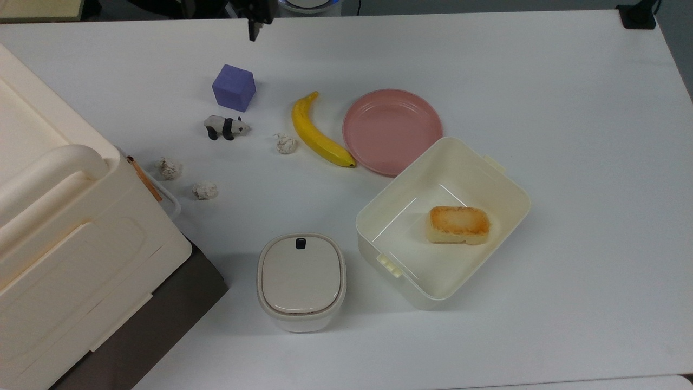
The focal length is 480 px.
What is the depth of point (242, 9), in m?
0.59
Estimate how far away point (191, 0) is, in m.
0.64
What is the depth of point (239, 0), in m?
0.59
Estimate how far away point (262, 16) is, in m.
0.60
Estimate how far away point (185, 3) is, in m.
0.63
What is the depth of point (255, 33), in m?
0.64
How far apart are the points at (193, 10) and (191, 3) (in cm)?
1.3
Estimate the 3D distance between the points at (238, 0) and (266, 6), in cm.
3.6
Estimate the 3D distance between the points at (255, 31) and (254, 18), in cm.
2.9
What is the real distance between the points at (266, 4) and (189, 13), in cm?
13.5
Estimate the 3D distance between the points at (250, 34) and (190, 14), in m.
0.09
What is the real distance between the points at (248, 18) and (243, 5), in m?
0.02
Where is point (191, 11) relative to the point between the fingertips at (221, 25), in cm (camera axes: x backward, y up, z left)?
0.5, 1.7, 3.9
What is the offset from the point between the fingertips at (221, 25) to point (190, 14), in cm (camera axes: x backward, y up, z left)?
0.4, 1.2, 4.1
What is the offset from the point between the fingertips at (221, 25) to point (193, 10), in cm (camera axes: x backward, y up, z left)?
0.1, 2.0, 3.9
